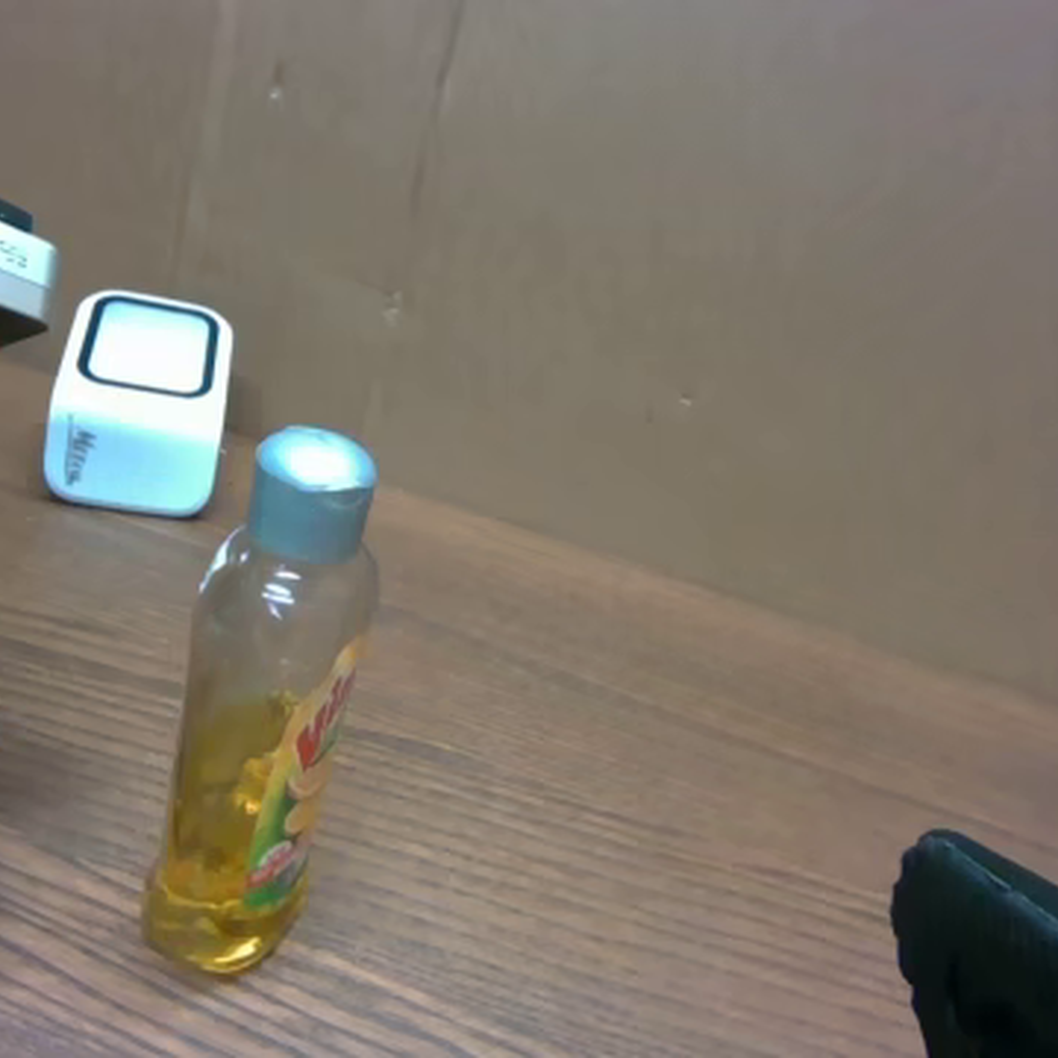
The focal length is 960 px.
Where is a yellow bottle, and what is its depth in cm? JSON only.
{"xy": [289, 586], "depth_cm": 24.0}
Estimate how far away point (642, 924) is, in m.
0.35
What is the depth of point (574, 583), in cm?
58.7
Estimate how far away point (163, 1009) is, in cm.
27.3
